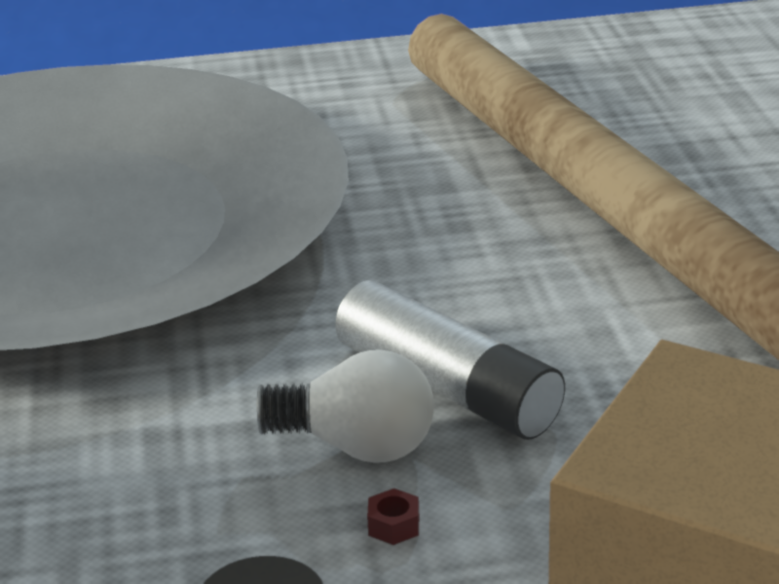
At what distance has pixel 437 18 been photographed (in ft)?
2.07

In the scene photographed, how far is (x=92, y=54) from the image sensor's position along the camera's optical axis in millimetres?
2830

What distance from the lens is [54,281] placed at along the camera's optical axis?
1.684ft

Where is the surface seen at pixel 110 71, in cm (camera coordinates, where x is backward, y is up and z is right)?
(-61.8, 8.5, -10.7)

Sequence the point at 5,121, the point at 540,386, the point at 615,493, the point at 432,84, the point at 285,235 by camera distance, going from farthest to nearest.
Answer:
the point at 432,84 > the point at 5,121 > the point at 285,235 > the point at 540,386 > the point at 615,493

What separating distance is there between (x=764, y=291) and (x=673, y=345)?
0.11m

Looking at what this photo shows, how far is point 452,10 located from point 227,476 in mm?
2575

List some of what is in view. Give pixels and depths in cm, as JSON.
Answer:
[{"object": "nut", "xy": [393, 516], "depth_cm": 41.4}]

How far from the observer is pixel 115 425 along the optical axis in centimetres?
45.2

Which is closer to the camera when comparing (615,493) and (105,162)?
(615,493)

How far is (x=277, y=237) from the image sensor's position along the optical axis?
1.678ft

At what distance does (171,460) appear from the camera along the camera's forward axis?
1.436 ft

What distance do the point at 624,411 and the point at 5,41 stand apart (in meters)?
2.71

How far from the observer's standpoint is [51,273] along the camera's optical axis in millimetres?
518

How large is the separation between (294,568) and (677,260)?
0.19 meters

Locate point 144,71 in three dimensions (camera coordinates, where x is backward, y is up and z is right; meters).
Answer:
(-0.617, 0.084, -0.094)

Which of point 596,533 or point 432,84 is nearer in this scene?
point 596,533

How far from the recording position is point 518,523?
410 millimetres
